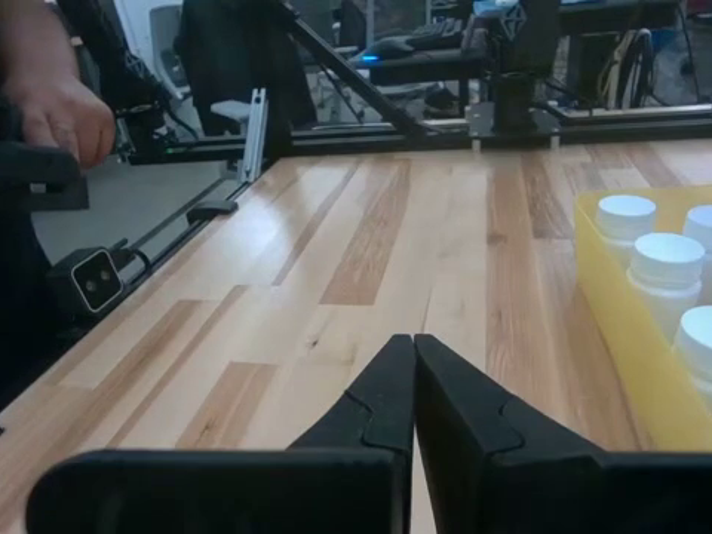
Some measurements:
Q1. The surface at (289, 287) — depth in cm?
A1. 42.4

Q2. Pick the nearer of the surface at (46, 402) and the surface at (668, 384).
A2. surface at (668, 384)

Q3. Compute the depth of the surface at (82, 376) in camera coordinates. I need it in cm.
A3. 35.2

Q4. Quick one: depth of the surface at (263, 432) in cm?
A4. 28.5

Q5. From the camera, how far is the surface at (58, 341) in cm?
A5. 39.1

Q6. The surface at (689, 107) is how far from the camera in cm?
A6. 68.1

